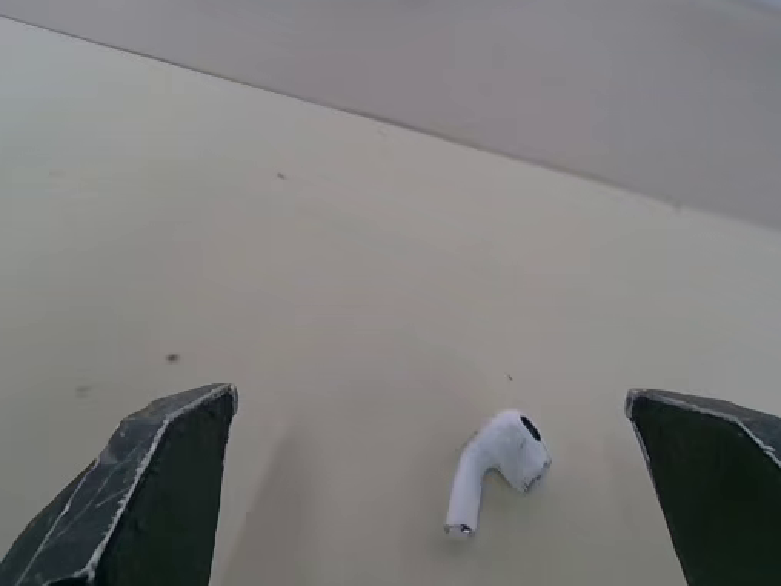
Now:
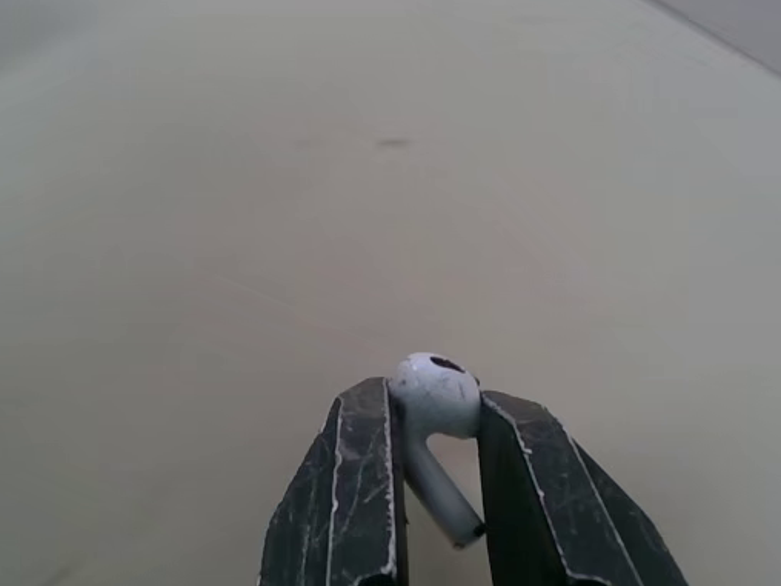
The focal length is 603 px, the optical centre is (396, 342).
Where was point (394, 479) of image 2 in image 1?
on the gripper
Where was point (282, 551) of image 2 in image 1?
on the gripper
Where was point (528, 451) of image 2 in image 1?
on the gripper
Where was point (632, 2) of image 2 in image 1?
[366, 134]
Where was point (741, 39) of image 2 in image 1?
[468, 143]
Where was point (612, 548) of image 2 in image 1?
on the gripper
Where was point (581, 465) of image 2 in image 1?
on the gripper
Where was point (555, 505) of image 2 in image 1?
on the gripper
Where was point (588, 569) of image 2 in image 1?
on the gripper
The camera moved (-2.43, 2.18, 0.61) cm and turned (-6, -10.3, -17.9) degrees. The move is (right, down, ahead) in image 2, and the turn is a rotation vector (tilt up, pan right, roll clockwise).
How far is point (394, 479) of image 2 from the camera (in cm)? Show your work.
Same point in image 1: it moves with the camera, so can't triangulate
Estimated depth ≈ 6.8 cm
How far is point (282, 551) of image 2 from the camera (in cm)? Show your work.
Same point in image 1: it moves with the camera, so can't triangulate
Estimated depth ≈ 6.2 cm
